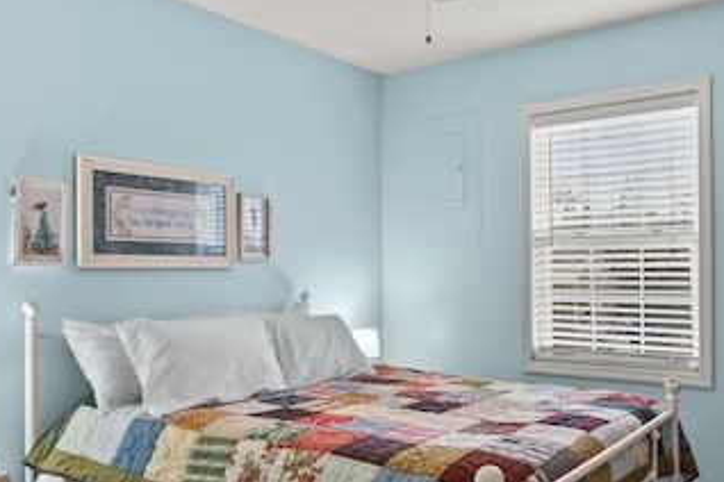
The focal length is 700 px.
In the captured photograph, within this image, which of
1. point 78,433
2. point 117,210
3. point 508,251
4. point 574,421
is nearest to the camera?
point 574,421

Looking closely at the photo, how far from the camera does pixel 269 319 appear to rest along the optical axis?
3397 millimetres

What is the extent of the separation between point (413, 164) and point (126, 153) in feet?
5.97

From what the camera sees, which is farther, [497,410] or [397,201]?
[397,201]

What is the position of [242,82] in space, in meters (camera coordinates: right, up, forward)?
(-0.60, 0.81, 3.84)

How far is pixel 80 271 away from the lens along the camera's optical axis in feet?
10.3

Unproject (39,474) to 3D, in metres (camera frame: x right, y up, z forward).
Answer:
(-1.22, -0.90, 2.78)

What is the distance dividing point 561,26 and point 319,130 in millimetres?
1496

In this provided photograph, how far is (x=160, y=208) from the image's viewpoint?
340 centimetres

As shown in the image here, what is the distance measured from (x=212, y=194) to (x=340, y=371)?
3.58 feet

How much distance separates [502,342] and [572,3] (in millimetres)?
1864

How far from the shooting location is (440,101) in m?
4.39

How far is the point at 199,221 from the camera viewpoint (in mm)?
3559

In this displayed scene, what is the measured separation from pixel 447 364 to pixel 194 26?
2.33m

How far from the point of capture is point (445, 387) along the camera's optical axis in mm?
3018

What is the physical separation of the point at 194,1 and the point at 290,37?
62 cm

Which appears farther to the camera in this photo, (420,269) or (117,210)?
(420,269)

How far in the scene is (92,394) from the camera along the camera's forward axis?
307cm

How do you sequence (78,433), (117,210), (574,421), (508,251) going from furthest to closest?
(508,251), (117,210), (78,433), (574,421)

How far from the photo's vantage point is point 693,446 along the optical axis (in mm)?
3238

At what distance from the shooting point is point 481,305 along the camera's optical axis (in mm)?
4131

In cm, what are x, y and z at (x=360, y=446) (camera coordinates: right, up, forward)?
(0, -60, 201)

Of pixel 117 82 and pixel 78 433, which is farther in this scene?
pixel 117 82
